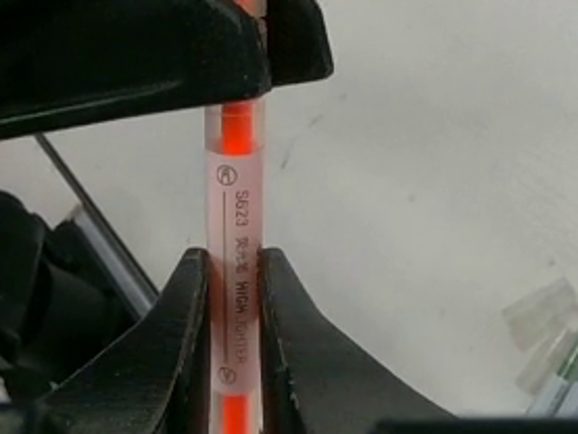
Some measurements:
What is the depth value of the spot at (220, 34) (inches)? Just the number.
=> 4.7
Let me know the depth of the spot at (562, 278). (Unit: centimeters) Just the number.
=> 38.8
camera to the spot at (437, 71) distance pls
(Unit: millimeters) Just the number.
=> 478
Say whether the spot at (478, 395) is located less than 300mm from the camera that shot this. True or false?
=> False
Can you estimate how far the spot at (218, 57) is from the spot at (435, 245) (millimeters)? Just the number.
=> 327
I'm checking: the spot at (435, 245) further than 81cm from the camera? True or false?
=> False
